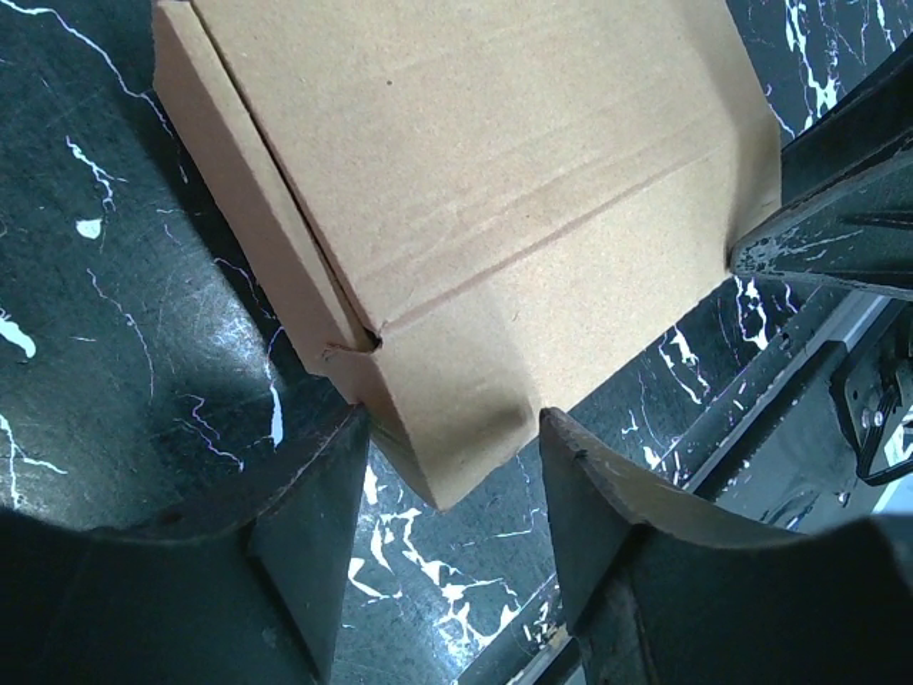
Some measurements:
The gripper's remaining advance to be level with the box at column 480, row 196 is four centimetres.
